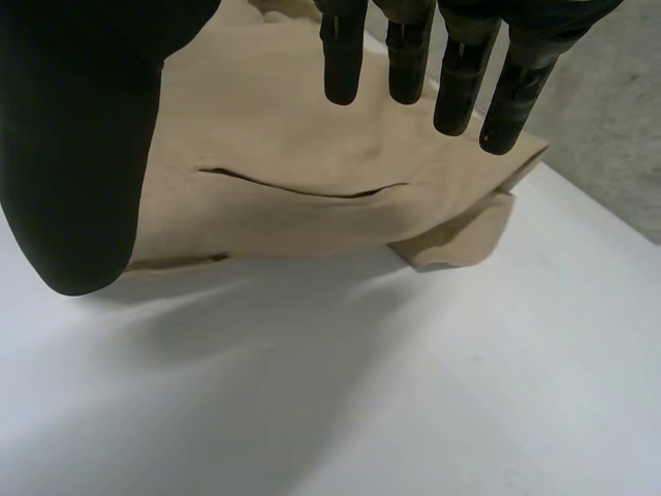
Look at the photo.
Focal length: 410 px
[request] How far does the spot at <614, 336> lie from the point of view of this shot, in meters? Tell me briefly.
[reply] The distance from the camera to the spot at <614, 336> is 0.404 meters.
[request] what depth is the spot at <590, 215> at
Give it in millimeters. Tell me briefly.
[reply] The camera is separated from the spot at <590, 215> by 549 millimeters.
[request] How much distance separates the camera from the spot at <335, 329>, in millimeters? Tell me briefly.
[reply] The spot at <335, 329> appears at a camera distance of 330 millimeters.
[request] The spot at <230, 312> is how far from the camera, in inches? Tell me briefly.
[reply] From the lens, the spot at <230, 312> is about 12.5 inches away.
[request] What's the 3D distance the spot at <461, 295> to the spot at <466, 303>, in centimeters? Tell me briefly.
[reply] The estimated distance from the spot at <466, 303> to the spot at <461, 295> is 0.9 centimeters.
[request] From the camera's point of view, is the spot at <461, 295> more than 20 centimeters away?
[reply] yes
